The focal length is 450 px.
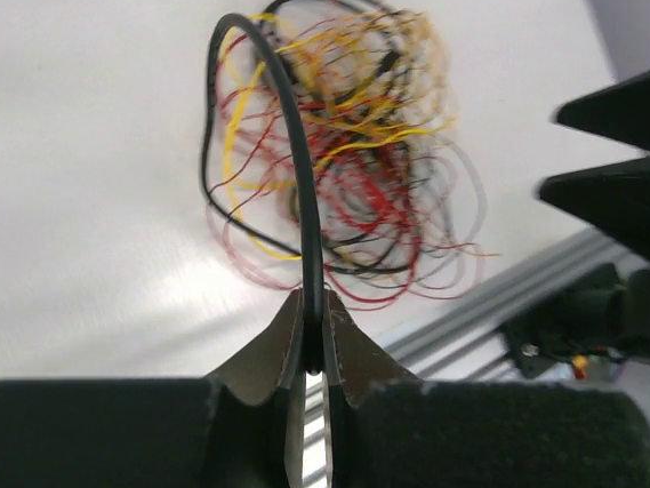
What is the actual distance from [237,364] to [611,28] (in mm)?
797

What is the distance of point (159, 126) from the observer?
0.366 meters

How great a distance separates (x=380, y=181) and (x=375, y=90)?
0.084 metres

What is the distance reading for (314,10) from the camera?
440 millimetres

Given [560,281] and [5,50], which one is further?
[560,281]

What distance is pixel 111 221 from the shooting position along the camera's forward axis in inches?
13.47

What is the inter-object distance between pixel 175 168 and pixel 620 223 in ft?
1.018

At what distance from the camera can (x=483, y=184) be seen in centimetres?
49.8

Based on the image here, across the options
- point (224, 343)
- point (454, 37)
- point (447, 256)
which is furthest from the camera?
point (454, 37)

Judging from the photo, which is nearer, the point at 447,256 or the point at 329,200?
the point at 329,200

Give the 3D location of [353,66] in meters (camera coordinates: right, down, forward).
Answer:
(0.028, -0.177, 0.449)

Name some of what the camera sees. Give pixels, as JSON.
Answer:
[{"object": "thicker black cable", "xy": [295, 138]}]

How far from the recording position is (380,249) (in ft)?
1.426

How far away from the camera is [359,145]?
401 millimetres

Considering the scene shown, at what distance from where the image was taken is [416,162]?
46.5 cm

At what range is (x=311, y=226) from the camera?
4.55 inches

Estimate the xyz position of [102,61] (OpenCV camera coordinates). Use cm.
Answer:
(-17.9, -14.6, 35.5)

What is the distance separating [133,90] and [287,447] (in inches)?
14.43
